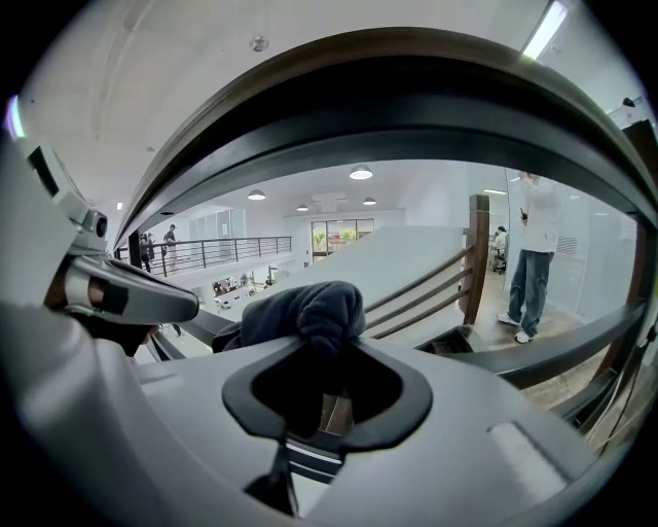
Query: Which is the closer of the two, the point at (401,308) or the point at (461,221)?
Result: That's the point at (401,308).
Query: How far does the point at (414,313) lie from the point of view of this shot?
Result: 1.42 meters, roughly.
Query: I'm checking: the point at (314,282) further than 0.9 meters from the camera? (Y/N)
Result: Y
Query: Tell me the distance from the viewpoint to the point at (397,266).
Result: It's about 1.44 meters away.
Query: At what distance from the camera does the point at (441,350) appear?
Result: The depth is 1.13 meters.
